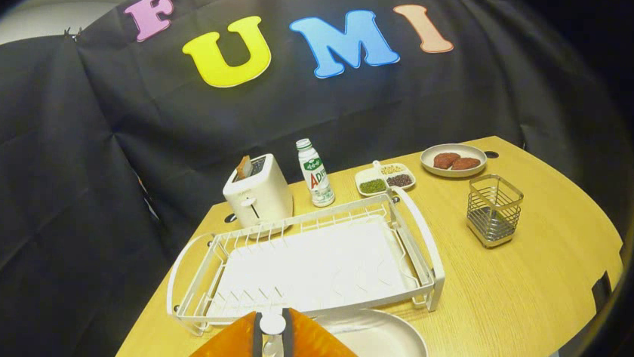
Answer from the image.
Camera-wise, the dish rack seen at (307, 266) or the spot at pixel (244, 41), which is closer?
(A) the dish rack seen at (307, 266)
(B) the spot at pixel (244, 41)
A
How far is it from the dish rack seen at (307, 266) over to the plate seen at (383, 346)?
(A) 14.2 cm
(B) 32.5 cm
(C) 21.5 cm
C
Calculate the distance from the spot at pixel (244, 41) to the spot at pixel (487, 204).
(A) 14.8 cm
(B) 90.9 cm
(C) 49.6 cm
(D) 27.1 cm
B
Farther one, the plate seen at (383, 346) or the spot at pixel (487, 204)?
(A) the plate seen at (383, 346)
(B) the spot at pixel (487, 204)
B
What depth does the camera see the spot at pixel (252, 92) at?
(A) 246.9 cm
(B) 142.6 cm
(C) 82.4 cm
(D) 427.4 cm
C
The spot at pixel (419, 161) from the spot at pixel (226, 83), distance?
(A) 111.7 cm
(B) 72.0 cm
B
What's the distance from my viewpoint to the spot at pixel (226, 83)?
(A) 155.2 cm
(B) 79.8 cm
B
Less than 20 cm between the lens and the spot at pixel (223, 281)?
(A) No
(B) Yes
A
